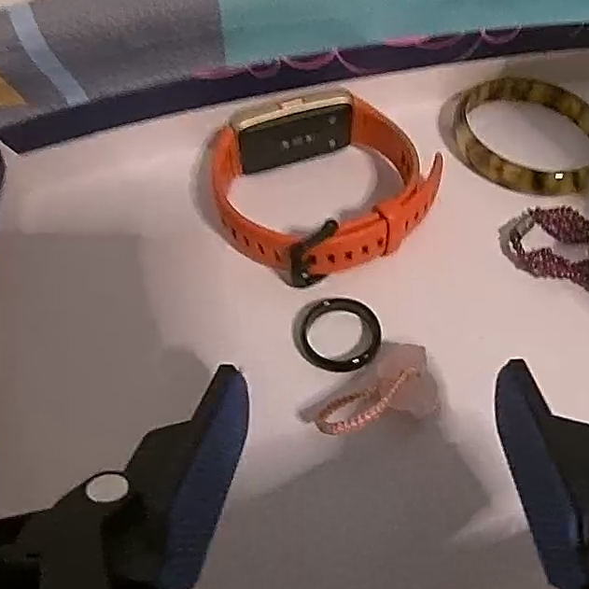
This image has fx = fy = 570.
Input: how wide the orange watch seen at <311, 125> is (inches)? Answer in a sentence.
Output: A grasp on the orange watch seen at <311, 125> requires a jaw opening of about 2.7 inches.
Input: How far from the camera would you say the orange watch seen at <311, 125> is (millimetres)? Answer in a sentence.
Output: The depth of the orange watch seen at <311, 125> is 189 millimetres.
